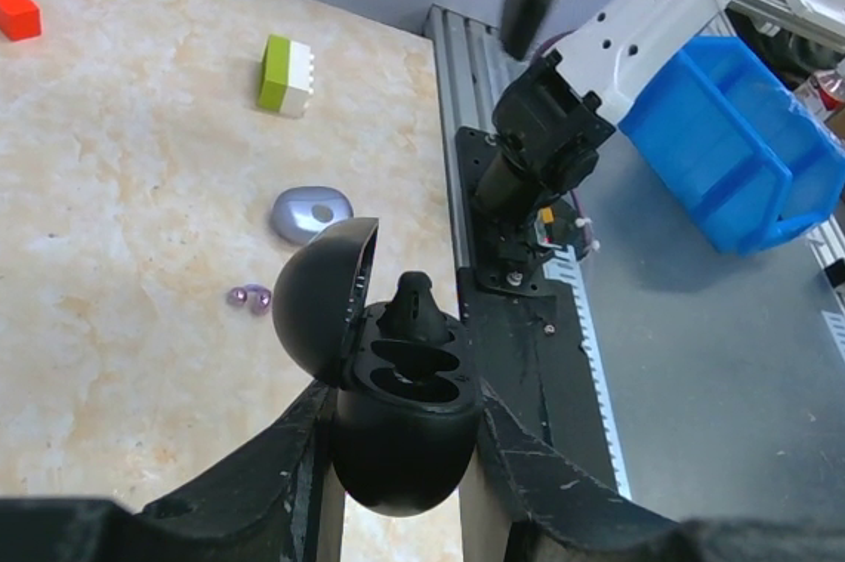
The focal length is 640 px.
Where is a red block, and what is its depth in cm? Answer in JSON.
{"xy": [3, 2], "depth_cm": 48.5}
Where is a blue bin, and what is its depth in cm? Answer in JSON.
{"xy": [731, 139], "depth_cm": 66.0}
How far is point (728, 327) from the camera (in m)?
0.647
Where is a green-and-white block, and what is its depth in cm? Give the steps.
Location: (286, 74)
Edges: (262, 72), (313, 79)
Span in the image = sqrt((313 - 262)^2 + (79 - 72)^2) = 51 px
True span: about 4.4 cm
Depth = focal length * true span / span in the image = 640 * 4.4 / 51 = 55.2 cm
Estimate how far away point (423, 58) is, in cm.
70.5
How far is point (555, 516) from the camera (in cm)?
7.1
